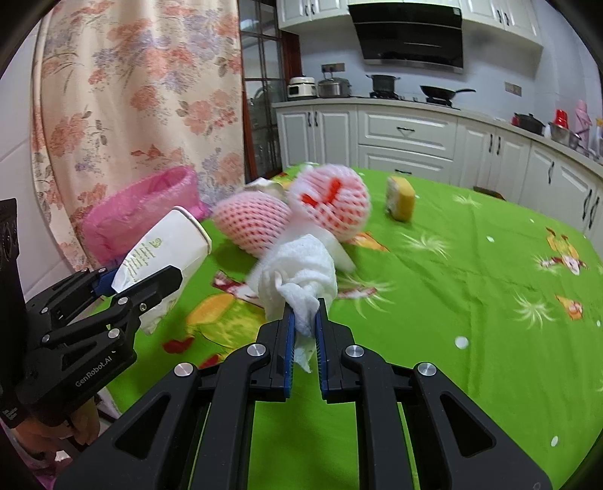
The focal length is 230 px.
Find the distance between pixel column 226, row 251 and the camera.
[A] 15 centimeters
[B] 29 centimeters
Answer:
[B] 29 centimeters
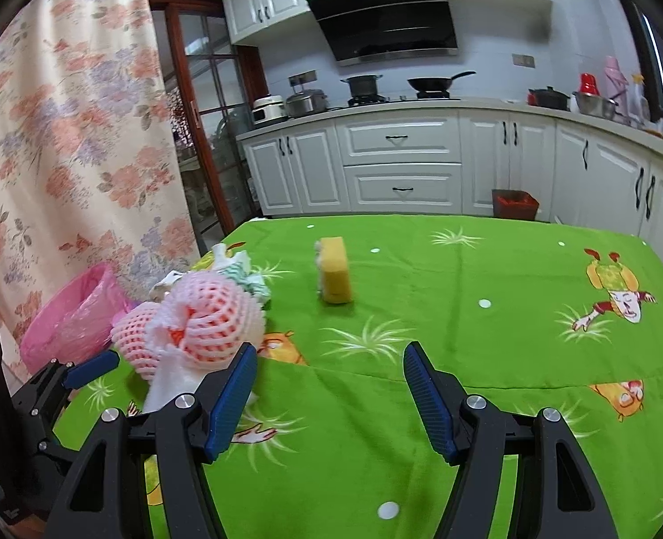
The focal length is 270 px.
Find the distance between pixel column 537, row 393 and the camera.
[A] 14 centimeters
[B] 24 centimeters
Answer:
[A] 14 centimeters
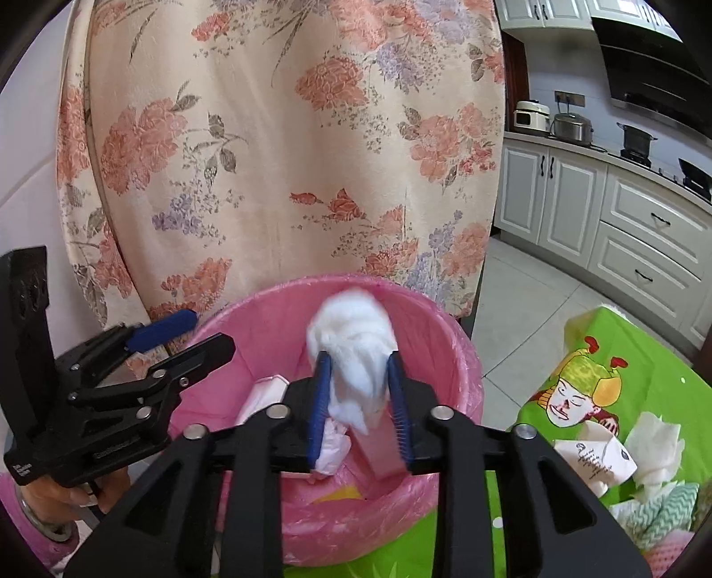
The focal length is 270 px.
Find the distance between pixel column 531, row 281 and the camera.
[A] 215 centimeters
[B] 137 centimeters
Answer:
[B] 137 centimeters
